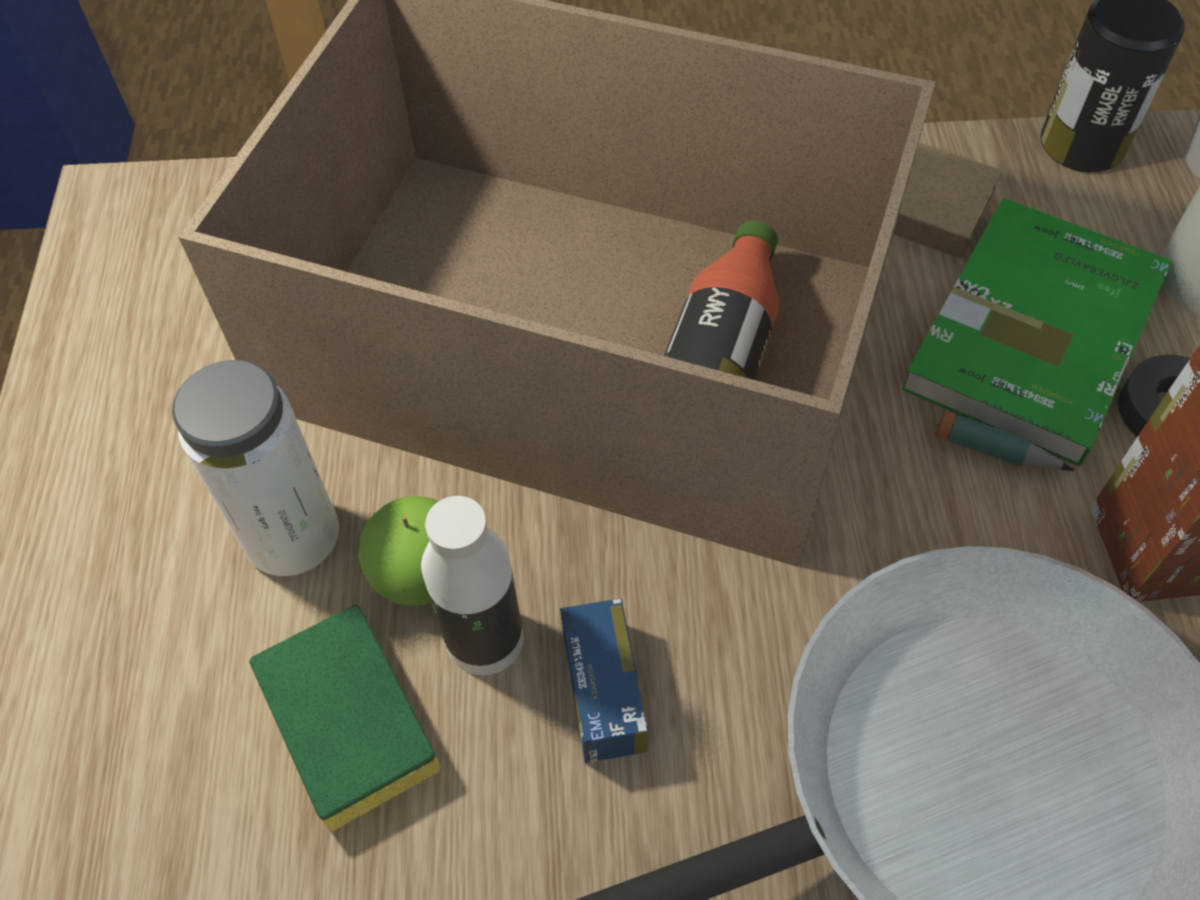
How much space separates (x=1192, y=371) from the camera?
24.32 inches

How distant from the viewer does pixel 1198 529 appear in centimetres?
63.8

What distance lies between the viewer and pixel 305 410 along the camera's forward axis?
2.579 feet

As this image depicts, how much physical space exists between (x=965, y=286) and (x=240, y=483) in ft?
1.66

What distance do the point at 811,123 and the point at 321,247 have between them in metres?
0.34

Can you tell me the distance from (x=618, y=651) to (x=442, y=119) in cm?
44.3

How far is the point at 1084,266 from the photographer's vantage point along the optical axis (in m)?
0.83

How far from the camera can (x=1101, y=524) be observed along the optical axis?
73.9 centimetres

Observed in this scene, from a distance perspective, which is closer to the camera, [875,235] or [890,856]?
[890,856]

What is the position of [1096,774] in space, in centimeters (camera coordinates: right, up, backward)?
(27.8, -18.2, -65.7)

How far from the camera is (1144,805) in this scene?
25.49 inches

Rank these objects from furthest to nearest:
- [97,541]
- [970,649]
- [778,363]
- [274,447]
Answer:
[778,363] → [97,541] → [970,649] → [274,447]

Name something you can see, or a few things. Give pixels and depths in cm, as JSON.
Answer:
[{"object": "box", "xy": [945, 200], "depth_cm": 86.8}, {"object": "book", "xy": [1039, 329], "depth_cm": 80.3}]

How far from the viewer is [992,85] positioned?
2.17m

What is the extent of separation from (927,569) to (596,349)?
0.24 m

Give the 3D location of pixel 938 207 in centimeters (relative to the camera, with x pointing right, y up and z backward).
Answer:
(24.9, 17.8, -86.4)

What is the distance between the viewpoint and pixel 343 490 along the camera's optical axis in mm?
770

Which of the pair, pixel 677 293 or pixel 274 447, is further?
pixel 677 293
